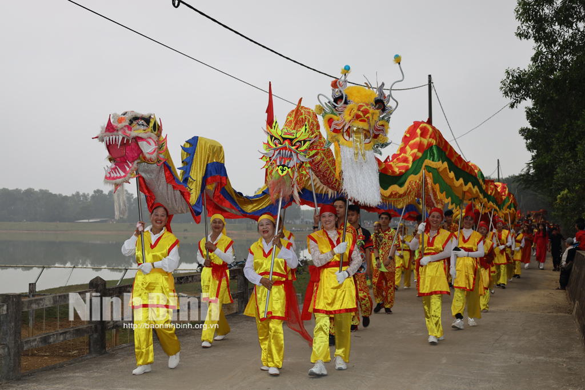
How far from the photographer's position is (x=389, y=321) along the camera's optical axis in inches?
318

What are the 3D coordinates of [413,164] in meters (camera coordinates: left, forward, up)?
(-1.90, 7.64, 0.48)

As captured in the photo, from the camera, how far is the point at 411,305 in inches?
394

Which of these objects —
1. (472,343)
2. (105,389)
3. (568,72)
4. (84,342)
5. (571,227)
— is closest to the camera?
(105,389)

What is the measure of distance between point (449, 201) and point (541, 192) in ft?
61.6

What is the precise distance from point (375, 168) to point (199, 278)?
316cm

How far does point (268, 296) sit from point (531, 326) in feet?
15.7

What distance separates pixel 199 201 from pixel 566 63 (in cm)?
1507

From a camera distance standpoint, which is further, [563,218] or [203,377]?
[563,218]

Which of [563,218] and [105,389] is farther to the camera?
[563,218]

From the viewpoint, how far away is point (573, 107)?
1628 cm

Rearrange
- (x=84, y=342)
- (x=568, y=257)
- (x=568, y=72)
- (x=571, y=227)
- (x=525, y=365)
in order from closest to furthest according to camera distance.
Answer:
(x=525, y=365) < (x=84, y=342) < (x=568, y=257) < (x=568, y=72) < (x=571, y=227)

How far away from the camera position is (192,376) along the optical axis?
4.85 metres

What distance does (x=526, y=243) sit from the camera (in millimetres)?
18672

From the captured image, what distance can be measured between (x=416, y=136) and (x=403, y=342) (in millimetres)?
3397

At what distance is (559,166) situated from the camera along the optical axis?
12508mm

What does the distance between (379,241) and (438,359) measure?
374 cm

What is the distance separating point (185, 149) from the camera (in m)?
6.60

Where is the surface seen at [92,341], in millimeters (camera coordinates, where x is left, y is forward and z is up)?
(2306, 5625, -1686)

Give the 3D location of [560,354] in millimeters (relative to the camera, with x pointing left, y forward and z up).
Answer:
(-3145, 5711, -1865)

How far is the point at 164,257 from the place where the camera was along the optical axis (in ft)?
16.5

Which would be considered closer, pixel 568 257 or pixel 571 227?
pixel 568 257

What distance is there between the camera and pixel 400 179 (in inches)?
295
